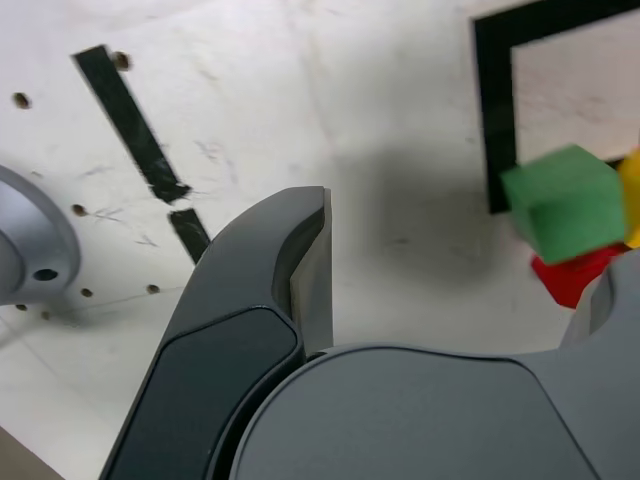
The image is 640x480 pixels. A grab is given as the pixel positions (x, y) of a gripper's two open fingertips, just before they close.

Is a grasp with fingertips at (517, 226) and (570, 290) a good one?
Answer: No

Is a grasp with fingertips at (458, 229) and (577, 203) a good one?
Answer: No

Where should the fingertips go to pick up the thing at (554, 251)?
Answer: [[506, 255], [605, 120]]

